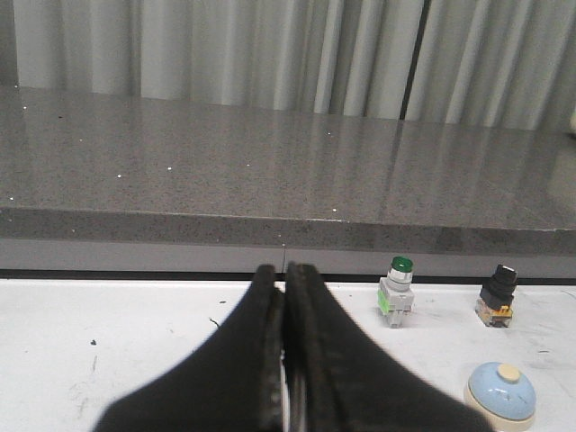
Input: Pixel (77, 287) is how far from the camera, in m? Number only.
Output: 0.537
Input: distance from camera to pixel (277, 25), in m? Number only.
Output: 1.077
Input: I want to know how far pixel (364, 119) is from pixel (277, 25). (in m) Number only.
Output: 0.322
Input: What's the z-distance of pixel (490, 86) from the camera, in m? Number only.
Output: 1.218
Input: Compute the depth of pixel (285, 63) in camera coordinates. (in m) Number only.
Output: 1.100
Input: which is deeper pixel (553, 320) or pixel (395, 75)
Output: pixel (395, 75)
